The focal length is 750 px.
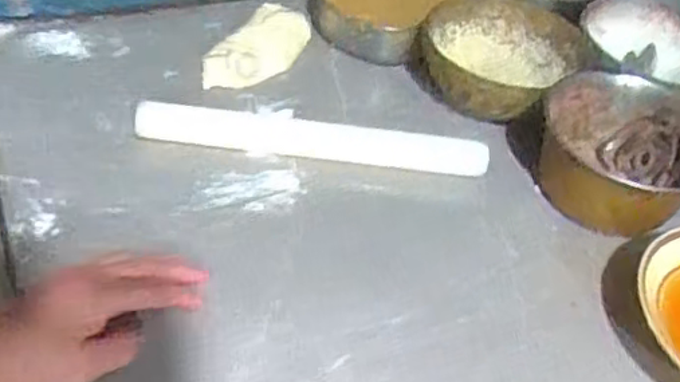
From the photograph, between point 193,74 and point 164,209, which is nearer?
point 164,209

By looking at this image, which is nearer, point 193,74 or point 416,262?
point 416,262

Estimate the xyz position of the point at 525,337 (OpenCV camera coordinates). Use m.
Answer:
(0.128, 0.101, 0.520)

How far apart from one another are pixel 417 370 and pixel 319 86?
1.049 ft

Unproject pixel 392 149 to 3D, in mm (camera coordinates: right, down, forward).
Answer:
(44, -35, 633)

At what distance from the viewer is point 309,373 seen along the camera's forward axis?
1.584 ft

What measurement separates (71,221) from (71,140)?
3.51 inches

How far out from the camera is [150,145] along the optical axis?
610 millimetres

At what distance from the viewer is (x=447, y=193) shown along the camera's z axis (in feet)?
2.04

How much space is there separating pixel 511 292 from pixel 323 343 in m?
0.15

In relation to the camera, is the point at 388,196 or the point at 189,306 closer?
the point at 189,306

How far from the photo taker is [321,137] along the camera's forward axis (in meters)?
0.63

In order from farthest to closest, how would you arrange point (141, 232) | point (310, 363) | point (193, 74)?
point (193, 74) → point (141, 232) → point (310, 363)

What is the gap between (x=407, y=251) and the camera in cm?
56.9

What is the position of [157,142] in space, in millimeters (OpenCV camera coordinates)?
(-148, -39, 612)

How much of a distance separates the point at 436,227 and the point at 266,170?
144mm

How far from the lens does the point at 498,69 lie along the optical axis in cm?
72.3

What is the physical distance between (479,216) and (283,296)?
0.603ft

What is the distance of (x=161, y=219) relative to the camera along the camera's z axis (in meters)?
0.56

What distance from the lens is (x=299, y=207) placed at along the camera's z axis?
58.9 cm

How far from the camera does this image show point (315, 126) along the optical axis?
0.63 metres

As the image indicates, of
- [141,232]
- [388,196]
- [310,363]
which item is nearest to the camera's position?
[310,363]

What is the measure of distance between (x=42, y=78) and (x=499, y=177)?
40.8cm
